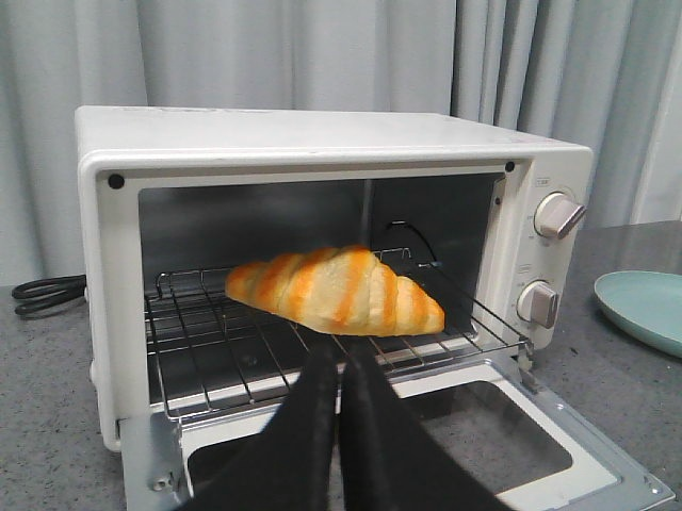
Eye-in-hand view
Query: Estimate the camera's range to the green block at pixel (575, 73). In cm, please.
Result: no green block visible
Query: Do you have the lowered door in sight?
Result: yes
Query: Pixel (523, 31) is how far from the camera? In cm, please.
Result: 70.9 cm
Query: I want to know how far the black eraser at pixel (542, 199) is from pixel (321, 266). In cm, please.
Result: not found
